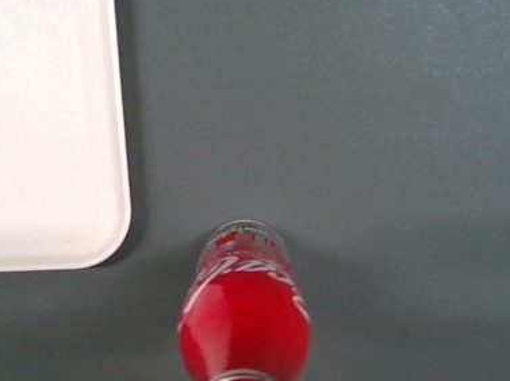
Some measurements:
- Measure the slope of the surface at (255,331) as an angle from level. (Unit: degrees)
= 73
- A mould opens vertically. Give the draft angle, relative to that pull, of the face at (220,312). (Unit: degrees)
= 18
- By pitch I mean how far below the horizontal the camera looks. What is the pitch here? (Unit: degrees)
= 82
